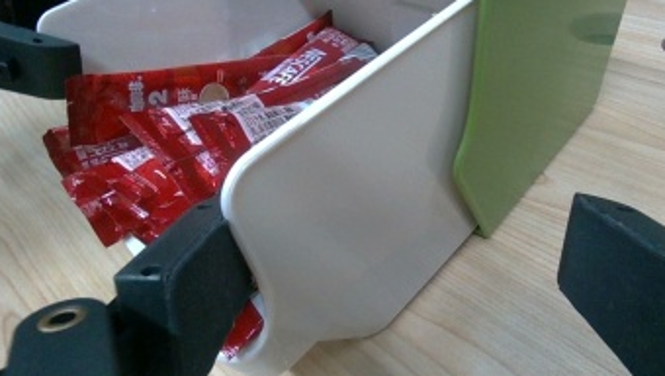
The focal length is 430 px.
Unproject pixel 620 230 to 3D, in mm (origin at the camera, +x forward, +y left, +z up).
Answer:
(76, -55, -8)

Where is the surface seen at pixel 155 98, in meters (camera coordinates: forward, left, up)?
(0.176, 0.070, 0.036)

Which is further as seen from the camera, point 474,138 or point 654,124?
point 654,124

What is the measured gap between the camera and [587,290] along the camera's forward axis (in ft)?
0.283

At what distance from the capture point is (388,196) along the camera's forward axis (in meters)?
0.109

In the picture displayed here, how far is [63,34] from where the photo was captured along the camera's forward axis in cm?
16.5

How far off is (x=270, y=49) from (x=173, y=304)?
0.175 m

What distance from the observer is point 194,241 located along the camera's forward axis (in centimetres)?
7.3

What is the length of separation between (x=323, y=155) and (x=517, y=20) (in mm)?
78

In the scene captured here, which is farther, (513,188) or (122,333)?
(513,188)

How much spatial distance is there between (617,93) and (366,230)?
0.223 metres

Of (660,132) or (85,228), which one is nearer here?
(660,132)

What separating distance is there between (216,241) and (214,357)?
0.021 metres

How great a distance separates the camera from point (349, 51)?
0.689 feet

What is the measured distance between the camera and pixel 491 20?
105 millimetres

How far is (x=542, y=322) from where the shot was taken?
0.159 metres

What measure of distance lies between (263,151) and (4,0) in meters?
0.220

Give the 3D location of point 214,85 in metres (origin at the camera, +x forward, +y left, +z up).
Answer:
(0.187, 0.050, 0.044)

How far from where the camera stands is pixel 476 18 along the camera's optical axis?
0.107m

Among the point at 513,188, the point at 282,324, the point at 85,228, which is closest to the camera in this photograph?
the point at 282,324

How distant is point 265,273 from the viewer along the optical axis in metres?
0.087

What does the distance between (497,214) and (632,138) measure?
0.336 feet

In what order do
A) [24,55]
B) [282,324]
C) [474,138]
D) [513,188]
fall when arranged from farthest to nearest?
1. [513,188]
2. [24,55]
3. [474,138]
4. [282,324]
